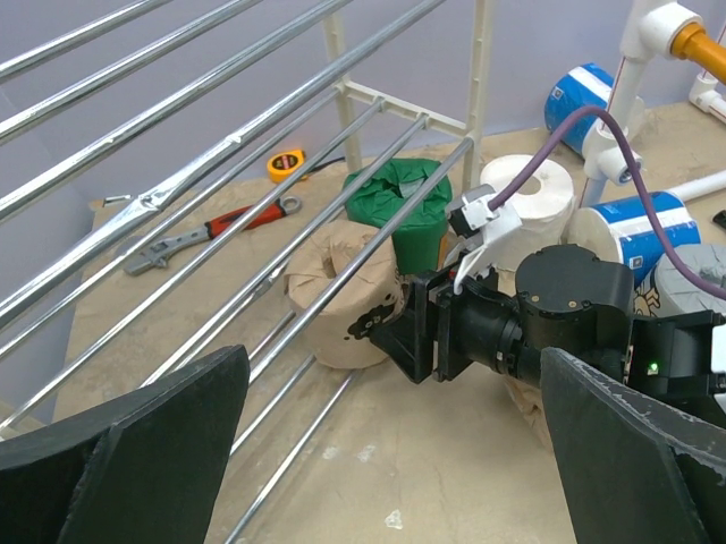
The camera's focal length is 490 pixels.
Along the camera's viewing axis, the spot at x=339, y=156 is 78.4cm out.
Between the spot at x=382, y=124 and the spot at x=342, y=317, the greater distance from the camera belongs to the spot at x=382, y=124.
The camera is separated from the spot at x=296, y=343 by 58.6cm.
Between the spot at x=342, y=317 and the spot at x=275, y=349, the distance is 10.1cm.
